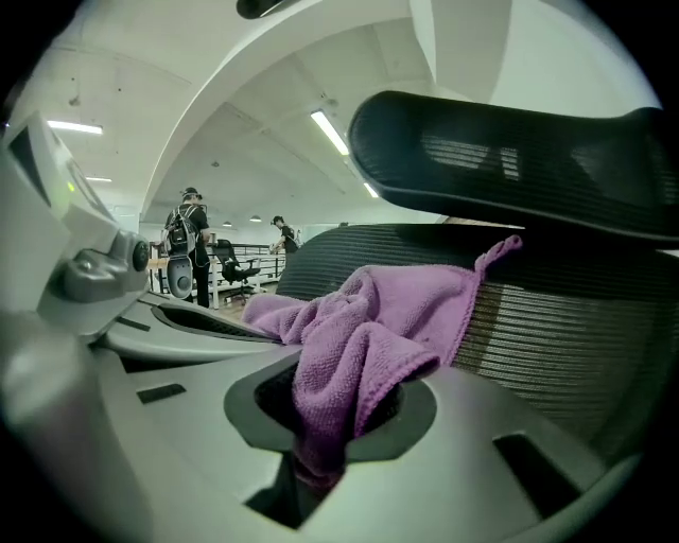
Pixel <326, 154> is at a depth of three hundred thirty centimetres.
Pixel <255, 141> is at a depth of two hundred fifty-six centimetres.
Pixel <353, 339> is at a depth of eight centimetres.
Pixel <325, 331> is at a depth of nine centimetres.
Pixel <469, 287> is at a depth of nine centimetres.
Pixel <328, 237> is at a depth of sixteen centimetres.
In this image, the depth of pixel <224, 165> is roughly three hundred two centimetres.
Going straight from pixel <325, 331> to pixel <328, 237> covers ten centimetres.
